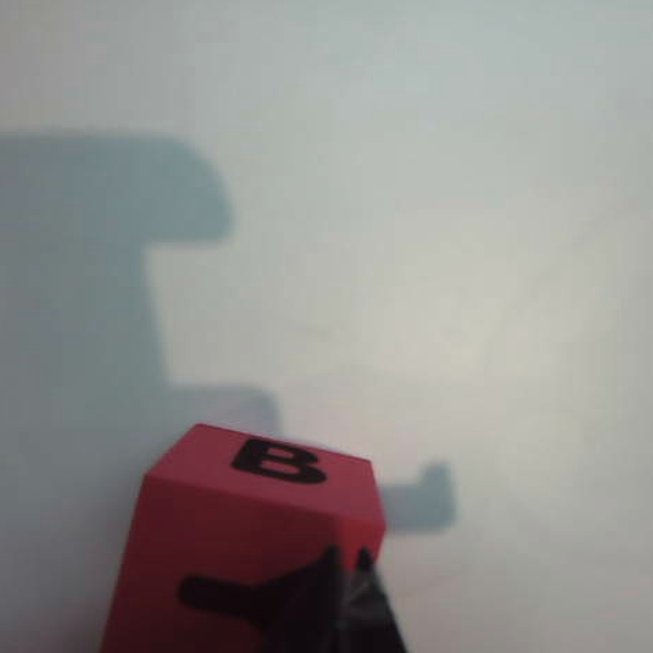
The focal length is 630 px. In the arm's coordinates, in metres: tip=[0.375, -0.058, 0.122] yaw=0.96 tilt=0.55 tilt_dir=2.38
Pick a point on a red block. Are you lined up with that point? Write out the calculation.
Red block: pixel (236, 506)
Going straight down, the gripper lands at: (346, 502)
Offset right in the image ~ -0.022 m
Offset up in the image ~ 0.000 m
Image right, in the arm's axes = (cos(yaw), sin(yaw)) = (cos(0.96), sin(0.96)) = (0.574, 0.819)
Image up, in the arm's axes = (-sin(yaw), cos(yaw)) = (-0.819, 0.574)
Move = offset right * image right + offset up * image up = -0.022 * (0.574, 0.819) + 0.000 * (-0.819, 0.574) = (-0.013, -0.018) m
Goal = tip + move = (0.375, -0.058) + (-0.013, -0.018) = (0.362, -0.076) m
Length of the move = sqrt((-0.013)**2 + (-0.018)**2) = 0.022 m
Lined up (within 0.02 m)? 0.022 >= 0.02, so no
